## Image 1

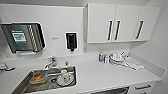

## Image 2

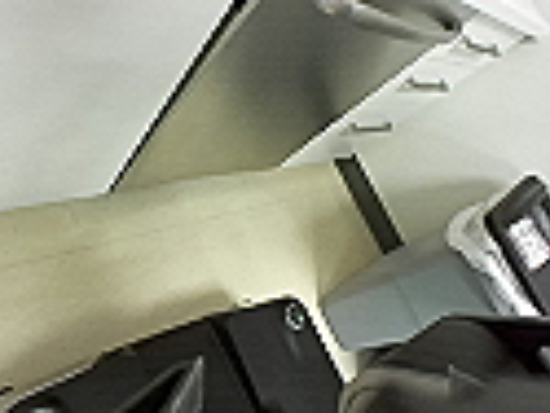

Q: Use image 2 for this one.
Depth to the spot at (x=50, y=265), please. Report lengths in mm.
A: About 914 millimetres
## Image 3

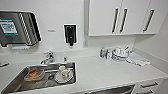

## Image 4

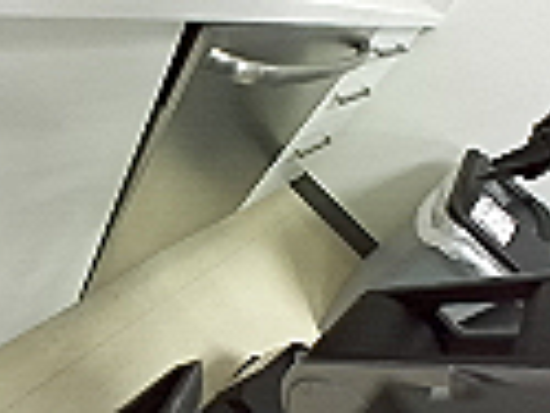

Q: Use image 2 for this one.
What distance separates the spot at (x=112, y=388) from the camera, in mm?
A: About 638 millimetres
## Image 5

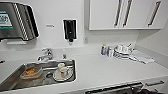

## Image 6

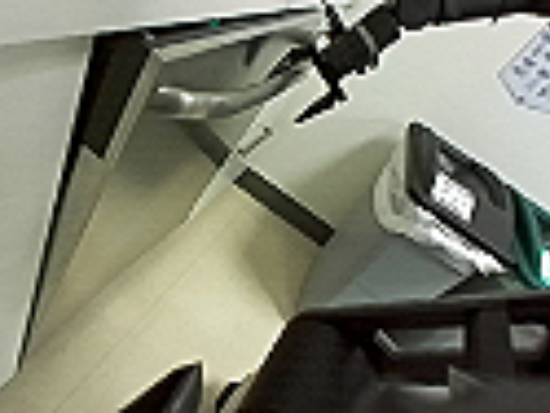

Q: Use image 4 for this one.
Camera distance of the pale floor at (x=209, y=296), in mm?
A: About 1233 millimetres
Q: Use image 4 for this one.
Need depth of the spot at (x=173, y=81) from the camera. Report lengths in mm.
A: About 527 millimetres
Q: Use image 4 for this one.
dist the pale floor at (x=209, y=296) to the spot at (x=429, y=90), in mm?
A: About 1024 millimetres
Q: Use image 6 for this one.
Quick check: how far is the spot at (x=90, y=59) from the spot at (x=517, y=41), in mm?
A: About 1252 millimetres
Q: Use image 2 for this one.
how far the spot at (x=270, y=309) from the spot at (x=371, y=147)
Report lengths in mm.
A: About 1023 millimetres
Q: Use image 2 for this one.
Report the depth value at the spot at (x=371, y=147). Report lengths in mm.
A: About 1697 millimetres
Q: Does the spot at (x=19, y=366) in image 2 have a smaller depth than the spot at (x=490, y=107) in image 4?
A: Yes
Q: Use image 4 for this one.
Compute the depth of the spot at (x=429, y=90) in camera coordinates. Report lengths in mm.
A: About 1409 millimetres
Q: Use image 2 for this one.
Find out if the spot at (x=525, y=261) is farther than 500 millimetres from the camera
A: Yes
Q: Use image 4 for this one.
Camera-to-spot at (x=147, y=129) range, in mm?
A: About 593 millimetres
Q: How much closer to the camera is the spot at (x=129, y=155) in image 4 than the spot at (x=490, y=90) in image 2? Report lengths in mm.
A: 757 millimetres
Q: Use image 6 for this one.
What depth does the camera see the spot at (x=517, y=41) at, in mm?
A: About 1190 millimetres
